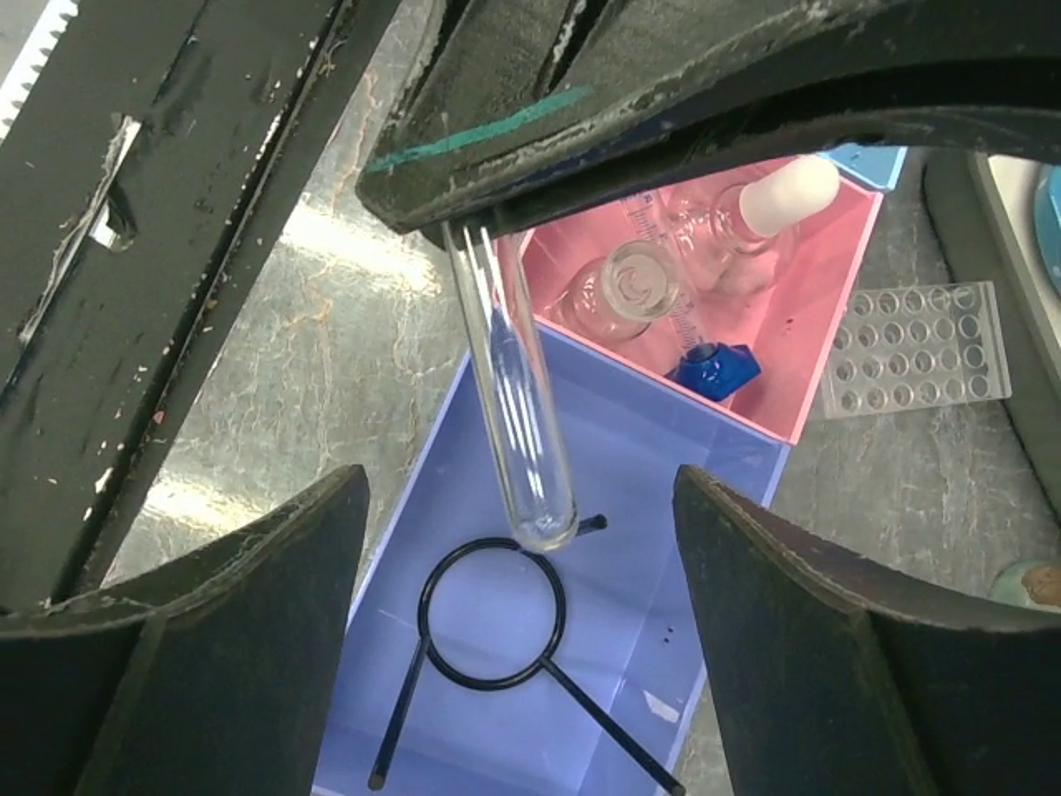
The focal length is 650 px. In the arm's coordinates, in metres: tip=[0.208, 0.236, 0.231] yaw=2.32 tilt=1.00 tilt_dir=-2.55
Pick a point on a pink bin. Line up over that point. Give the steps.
Pink bin: at (789, 322)
Spot straight below the gripper: (519, 490)
Error right in the image: about 0.203 m
Error up in the image: about 0.090 m
Image right, in the arm's axes = (cos(yaw), sin(yaw)) = (cos(2.32), sin(2.32)) = (-0.681, 0.732)
Image up, in the arm's axes = (-sin(yaw), cos(yaw)) = (-0.732, -0.681)
Move = error right * image right + error up * image up = 0.203 * (-0.681, 0.732) + 0.090 * (-0.732, -0.681) = (-0.204, 0.087) m
Goal = tip + move = (0.208, 0.236) + (-0.204, 0.087) = (0.004, 0.323) m
Length of the move = sqrt((-0.204)^2 + 0.087^2) = 0.222 m
Lined up before moving (within 0.02 m)? 0.222 >= 0.02, so no
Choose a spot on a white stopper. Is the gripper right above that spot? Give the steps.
White stopper: at (801, 189)
Spot straight below the gripper: (519, 490)
Error right in the image: about 0.157 m
Error up in the image: about 0.132 m
Image right, in the arm's axes = (cos(yaw), sin(yaw)) = (cos(2.32), sin(2.32)) = (-0.681, 0.732)
Image up, in the arm's axes = (-sin(yaw), cos(yaw)) = (-0.732, -0.681)
Move = error right * image right + error up * image up = 0.157 * (-0.681, 0.732) + 0.132 * (-0.732, -0.681) = (-0.204, 0.025) m
Goal = tip + move = (0.208, 0.236) + (-0.204, 0.025) = (0.004, 0.261) m
Length of the move = sqrt((-0.204)^2 + 0.025^2) = 0.206 m
Lined up (within 0.02 m)? 0.206 >= 0.02, so no
